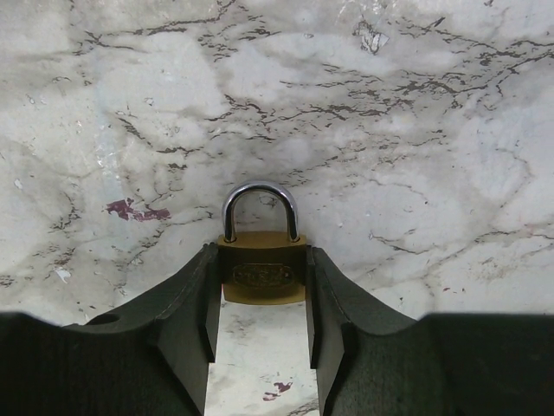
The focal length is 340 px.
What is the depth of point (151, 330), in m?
0.064
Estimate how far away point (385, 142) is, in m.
0.132
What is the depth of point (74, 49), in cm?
11.2
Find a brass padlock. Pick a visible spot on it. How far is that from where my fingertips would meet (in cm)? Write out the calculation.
Where the fingertips would meet: pixel (264, 255), depth: about 14.9 cm
Brass padlock: pixel (262, 263), depth: about 14.2 cm
Ahead = object depth - fingertip depth = 14.2 - 14.9 = -0.7 cm
Right of the fingertips: about 0.0 cm
Down from the fingertips: about 0.3 cm
Straight-line distance = sqrt(ahead^2 + right^2 + down^2) = sqrt((-0.7)^2 + 0.0^2 + 0.3^2) = 0.8 cm
